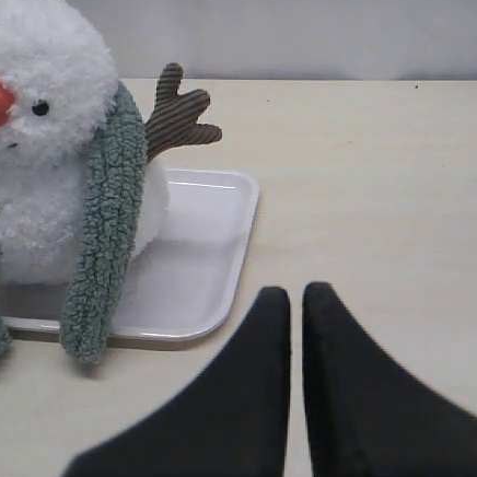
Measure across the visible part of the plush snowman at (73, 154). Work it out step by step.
Actual size ≈ 20.1 cm
Endpoints: (73, 8), (73, 355)
Size in the image = 355 − 8 = 347 px
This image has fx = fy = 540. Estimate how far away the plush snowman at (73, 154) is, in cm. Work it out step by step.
Depth = focal length × actual size / size in the image = 540 × 20.1 / 347 = 31.3 cm
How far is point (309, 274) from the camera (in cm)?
39.4
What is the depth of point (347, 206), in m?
0.466
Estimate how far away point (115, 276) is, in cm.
31.2
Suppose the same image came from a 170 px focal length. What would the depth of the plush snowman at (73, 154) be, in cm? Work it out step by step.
Depth = focal length × actual size / size in the image = 170 × 20.1 / 347 = 9.8 cm
